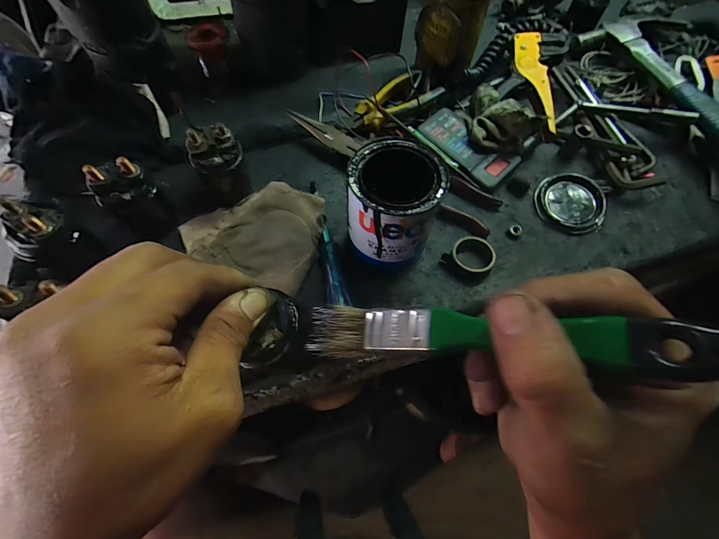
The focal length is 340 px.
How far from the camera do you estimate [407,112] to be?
0.420 meters

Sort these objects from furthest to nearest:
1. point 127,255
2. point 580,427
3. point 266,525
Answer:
point 266,525 → point 127,255 → point 580,427

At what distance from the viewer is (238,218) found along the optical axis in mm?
369

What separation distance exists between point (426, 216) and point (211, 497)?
19.88 inches

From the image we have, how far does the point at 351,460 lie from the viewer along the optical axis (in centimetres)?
90.6

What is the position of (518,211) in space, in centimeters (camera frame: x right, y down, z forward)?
(18.6, -6.8, 39.4)

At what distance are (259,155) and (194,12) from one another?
28.9 centimetres

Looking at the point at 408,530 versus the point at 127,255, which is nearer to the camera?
the point at 127,255

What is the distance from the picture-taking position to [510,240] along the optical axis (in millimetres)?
375

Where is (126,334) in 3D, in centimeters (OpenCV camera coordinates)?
(-7.7, 2.1, 11.3)

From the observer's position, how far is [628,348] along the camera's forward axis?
115mm

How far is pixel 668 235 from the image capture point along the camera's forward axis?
1.239 feet

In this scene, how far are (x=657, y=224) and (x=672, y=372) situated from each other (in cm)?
37.4

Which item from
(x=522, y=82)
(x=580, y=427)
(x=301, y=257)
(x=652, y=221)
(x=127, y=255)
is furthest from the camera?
(x=522, y=82)

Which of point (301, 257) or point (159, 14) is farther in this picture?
point (159, 14)

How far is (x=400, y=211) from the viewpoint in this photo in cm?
26.4

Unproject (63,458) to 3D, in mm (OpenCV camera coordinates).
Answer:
(-93, 59, 107)

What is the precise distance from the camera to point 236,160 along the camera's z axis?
1.107ft

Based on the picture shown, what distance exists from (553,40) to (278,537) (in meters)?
0.755

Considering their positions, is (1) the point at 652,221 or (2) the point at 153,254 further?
(1) the point at 652,221

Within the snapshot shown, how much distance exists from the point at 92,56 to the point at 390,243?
0.382m

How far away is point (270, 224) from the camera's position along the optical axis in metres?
0.345

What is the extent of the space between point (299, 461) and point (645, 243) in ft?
2.993
